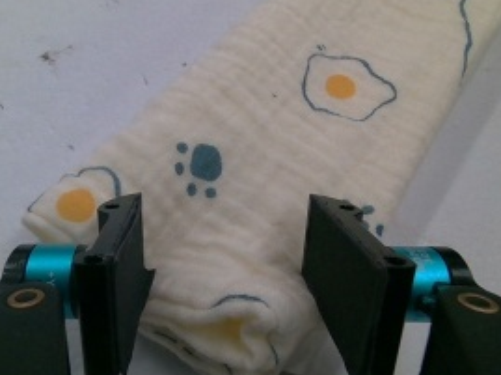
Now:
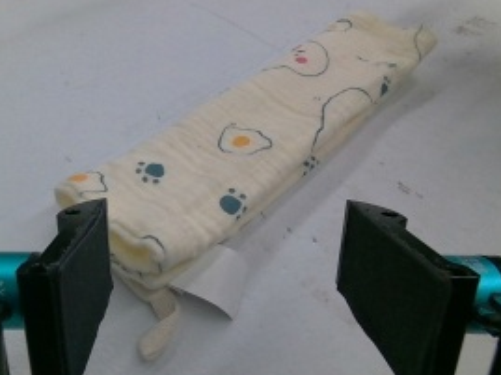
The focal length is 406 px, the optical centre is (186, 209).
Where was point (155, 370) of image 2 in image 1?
hidden
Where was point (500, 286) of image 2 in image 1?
on the gripper
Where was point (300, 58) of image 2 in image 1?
out of view
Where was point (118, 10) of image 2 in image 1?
out of view
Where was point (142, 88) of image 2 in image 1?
out of view
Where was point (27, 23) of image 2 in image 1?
out of view
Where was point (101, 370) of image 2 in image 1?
out of view
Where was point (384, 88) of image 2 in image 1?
out of view
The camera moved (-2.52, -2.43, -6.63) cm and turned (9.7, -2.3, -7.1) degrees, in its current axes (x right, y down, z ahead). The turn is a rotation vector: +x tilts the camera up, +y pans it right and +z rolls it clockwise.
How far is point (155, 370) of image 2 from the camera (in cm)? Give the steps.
Match in image 1: hidden, so can't triangulate
Estimated depth ≈ 17.1 cm
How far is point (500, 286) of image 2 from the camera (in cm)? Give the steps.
Match in image 1: it moves with the camera, so can't triangulate
Estimated depth ≈ 7.5 cm
